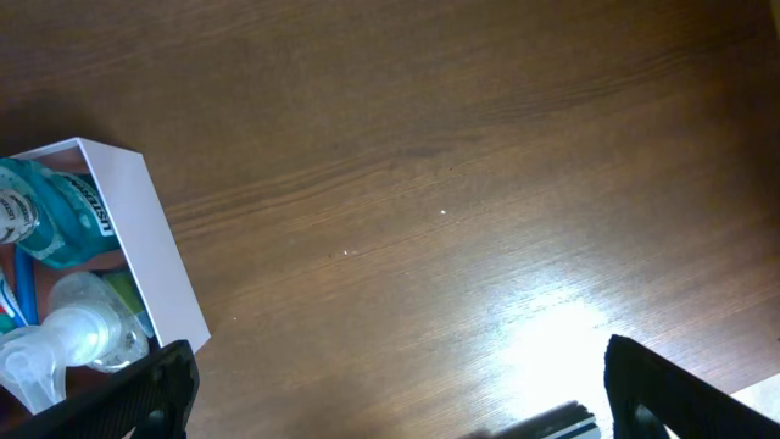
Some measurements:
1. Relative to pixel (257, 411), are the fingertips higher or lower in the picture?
In the picture, the fingertips appear higher than pixel (257, 411).
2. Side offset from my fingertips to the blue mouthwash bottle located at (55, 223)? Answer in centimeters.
Looks like 20.9cm left.
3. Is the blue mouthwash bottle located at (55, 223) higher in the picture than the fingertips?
Yes.
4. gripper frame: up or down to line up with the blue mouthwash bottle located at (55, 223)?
Move the gripper down.
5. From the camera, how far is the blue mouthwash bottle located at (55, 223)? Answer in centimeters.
24.6cm.
